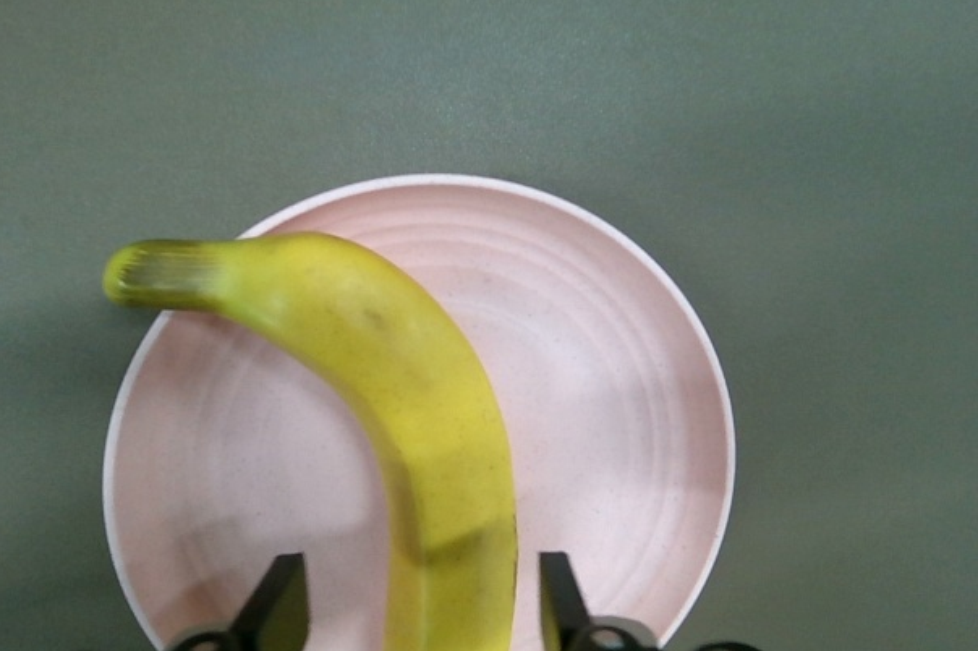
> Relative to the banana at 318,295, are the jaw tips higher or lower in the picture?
In the picture, the jaw tips appear lower than the banana at 318,295.
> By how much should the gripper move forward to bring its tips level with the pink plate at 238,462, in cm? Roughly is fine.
4 centimeters from the fingertips.
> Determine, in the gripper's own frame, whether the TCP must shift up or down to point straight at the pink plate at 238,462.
Shift up.
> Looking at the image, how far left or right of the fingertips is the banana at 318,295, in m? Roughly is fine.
Around 0.02 meters to the left.
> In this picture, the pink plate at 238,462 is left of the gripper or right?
Left, that's it.
